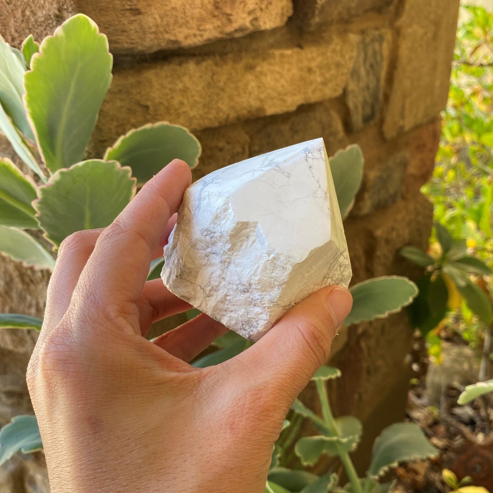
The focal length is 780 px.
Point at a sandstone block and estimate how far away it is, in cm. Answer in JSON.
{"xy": [227, 87], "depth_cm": 70.2}
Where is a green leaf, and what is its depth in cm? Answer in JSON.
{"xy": [67, 90], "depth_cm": 53.7}
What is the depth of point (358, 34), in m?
0.838
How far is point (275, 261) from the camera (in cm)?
50.9
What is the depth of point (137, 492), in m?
0.453
